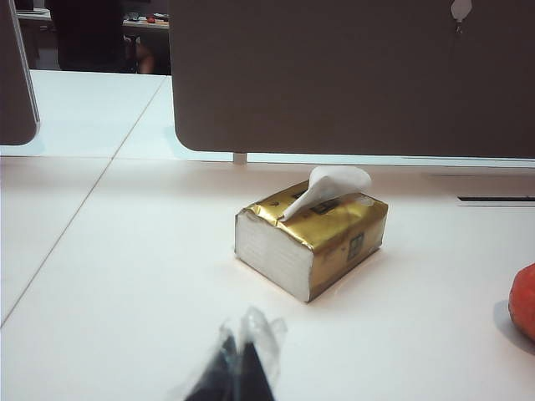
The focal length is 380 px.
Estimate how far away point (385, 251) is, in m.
0.428
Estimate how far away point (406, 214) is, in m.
0.511
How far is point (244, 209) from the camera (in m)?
0.371
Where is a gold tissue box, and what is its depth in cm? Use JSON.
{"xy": [303, 252], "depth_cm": 32.7}
